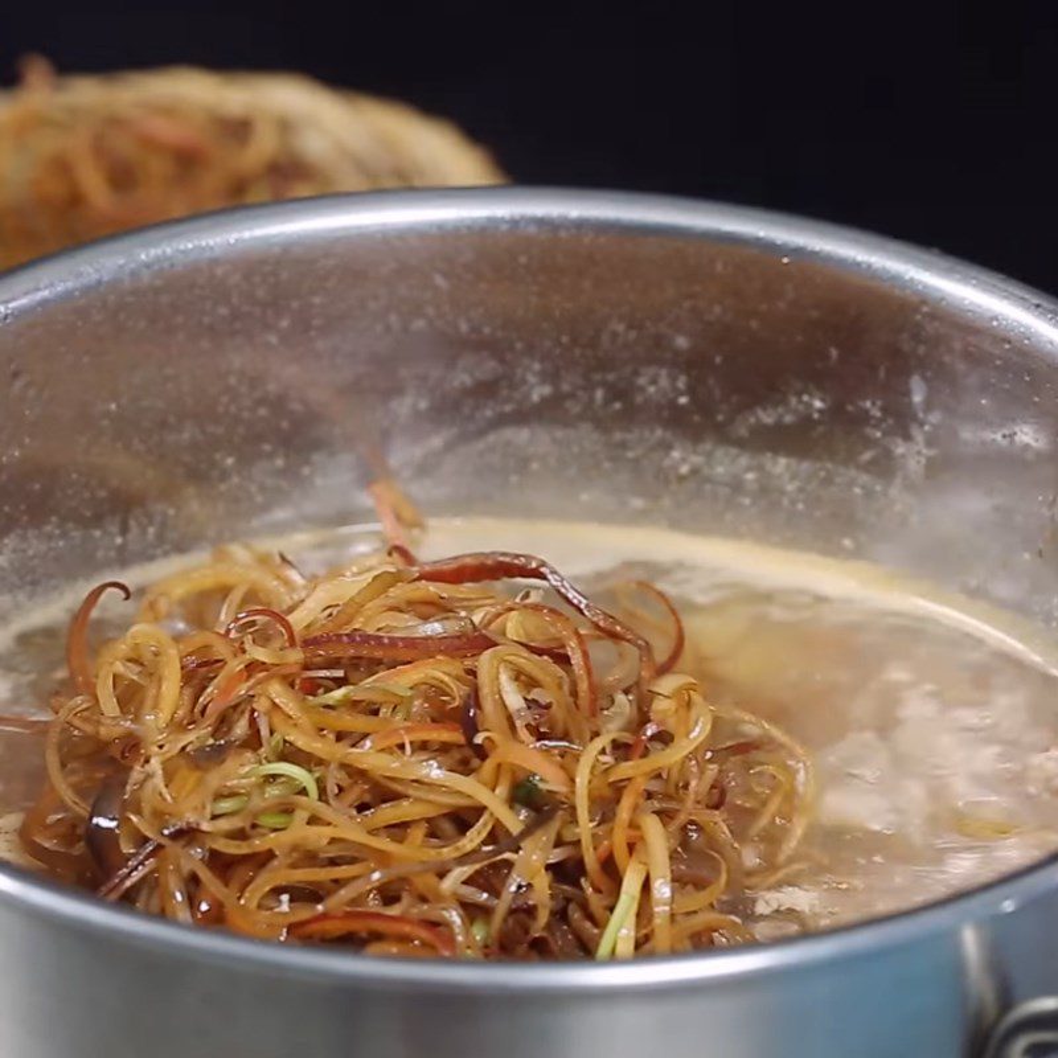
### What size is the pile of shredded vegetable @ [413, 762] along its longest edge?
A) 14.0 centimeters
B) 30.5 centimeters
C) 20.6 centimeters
A

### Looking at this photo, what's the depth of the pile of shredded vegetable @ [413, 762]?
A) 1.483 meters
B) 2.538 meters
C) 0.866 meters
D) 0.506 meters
D

